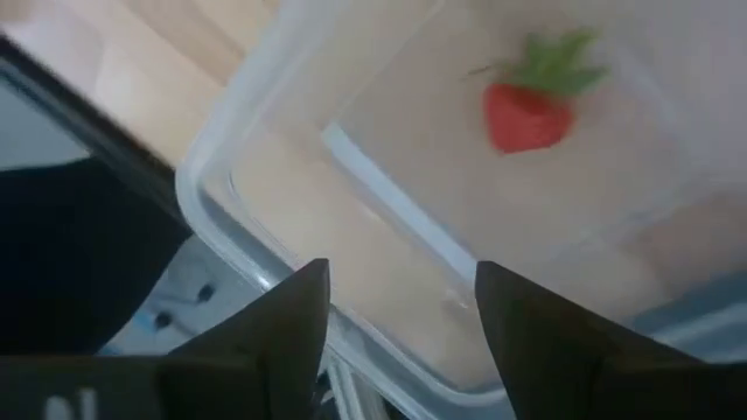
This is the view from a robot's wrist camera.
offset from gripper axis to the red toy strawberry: Right: 5 cm and up: 4 cm.
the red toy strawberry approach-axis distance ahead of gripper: 6 cm.
